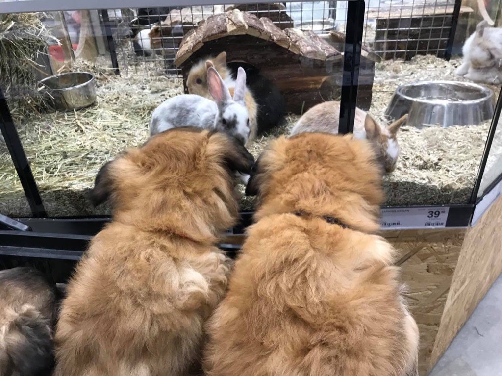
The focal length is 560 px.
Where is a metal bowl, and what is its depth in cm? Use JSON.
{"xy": [442, 104], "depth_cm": 133.4}
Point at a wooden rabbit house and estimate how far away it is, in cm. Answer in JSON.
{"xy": [266, 54], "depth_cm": 122.5}
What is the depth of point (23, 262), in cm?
116.8
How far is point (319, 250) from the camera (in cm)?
95.3
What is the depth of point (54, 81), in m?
1.341
